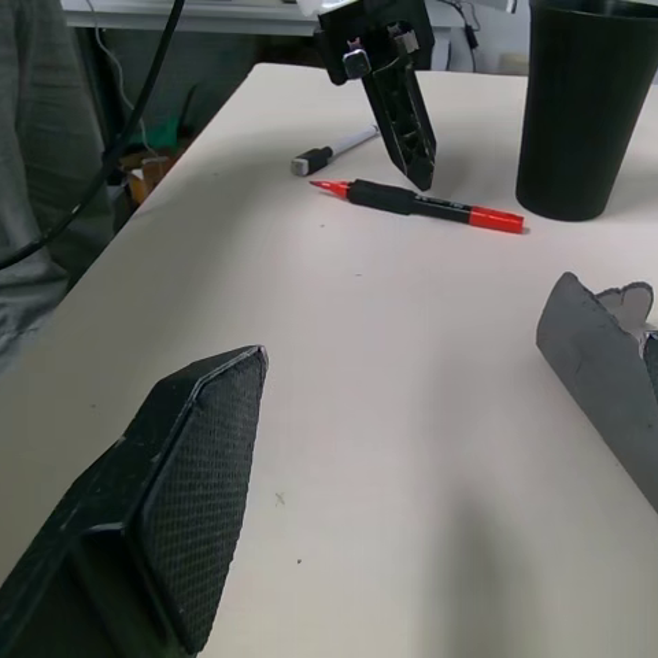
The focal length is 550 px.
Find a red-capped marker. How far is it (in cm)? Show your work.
Pixel: (362, 192)
Edge pixels: (311, 182), (522, 226)
Span in the image = √((522 - 311)² + (226 - 182)²) = 216 px
True span ≈ 14.2 cm
Distance = focal length · true span / span in the image = 550 · 14.2 / 216 = 36.2 cm
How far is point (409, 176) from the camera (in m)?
0.339
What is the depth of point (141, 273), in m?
0.286
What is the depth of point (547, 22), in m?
0.284
